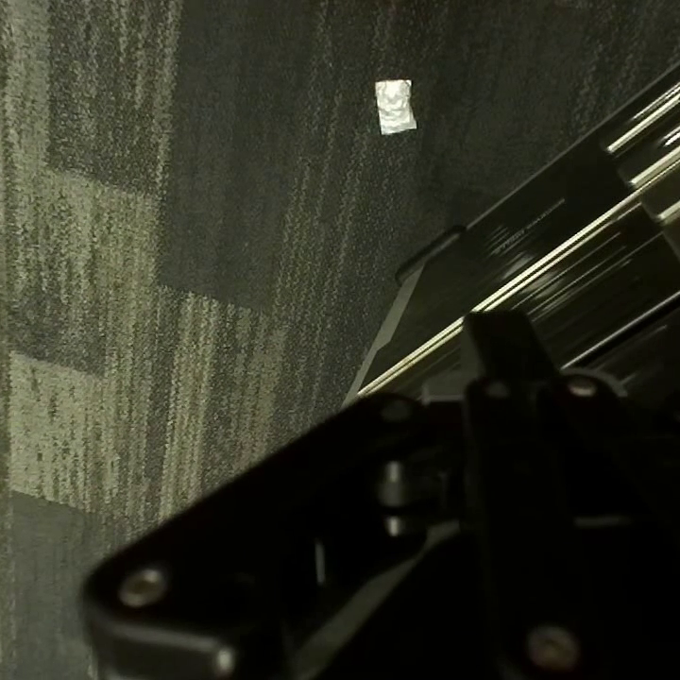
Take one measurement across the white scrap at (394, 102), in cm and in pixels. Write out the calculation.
Actual size ≈ 6.4 cm
Opposite edges: (391, 80), (399, 131)
Size in pixels = sqrt((399 - 391)^2 + (131 - 80)^2) = 52 px
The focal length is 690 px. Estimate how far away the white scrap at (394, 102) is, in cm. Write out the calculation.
Distance = focal length * actual size / size in pixels = 690 * 6.4 / 52 = 84.9 cm
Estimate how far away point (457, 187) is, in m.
0.917
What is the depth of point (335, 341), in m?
1.027
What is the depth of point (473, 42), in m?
0.850
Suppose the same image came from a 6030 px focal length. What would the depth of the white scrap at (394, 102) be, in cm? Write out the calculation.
Distance = focal length * actual size / size in pixels = 6030 * 6.4 / 52 = 742.2 cm
